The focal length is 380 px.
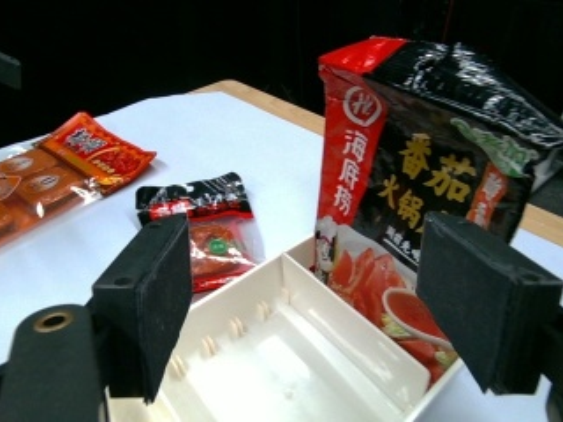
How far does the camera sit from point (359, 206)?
0.817 ft

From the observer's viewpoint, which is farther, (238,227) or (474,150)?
(238,227)

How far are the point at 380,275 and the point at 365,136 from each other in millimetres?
85

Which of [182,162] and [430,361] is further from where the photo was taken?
[182,162]

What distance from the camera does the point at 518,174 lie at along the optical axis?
13.6 centimetres

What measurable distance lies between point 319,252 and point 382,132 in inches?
4.28

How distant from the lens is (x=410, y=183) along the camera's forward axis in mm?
208

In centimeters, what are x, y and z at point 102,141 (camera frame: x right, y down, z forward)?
(-24.6, -9.6, 51.9)

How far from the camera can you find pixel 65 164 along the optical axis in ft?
1.534

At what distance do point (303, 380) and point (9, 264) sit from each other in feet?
0.985

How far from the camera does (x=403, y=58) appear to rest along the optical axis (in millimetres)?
190

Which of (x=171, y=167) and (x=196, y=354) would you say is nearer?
(x=196, y=354)

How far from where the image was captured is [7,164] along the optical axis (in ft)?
1.508

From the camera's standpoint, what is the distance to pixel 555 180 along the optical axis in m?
1.585

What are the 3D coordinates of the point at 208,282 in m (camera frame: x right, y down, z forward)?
(-0.062, 0.060, 0.322)

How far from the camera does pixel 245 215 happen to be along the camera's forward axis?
39.9 centimetres

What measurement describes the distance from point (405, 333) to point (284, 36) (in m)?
1.506

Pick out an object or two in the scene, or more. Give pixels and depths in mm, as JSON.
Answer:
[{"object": "tall sauce bag", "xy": [419, 176], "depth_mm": 201}]
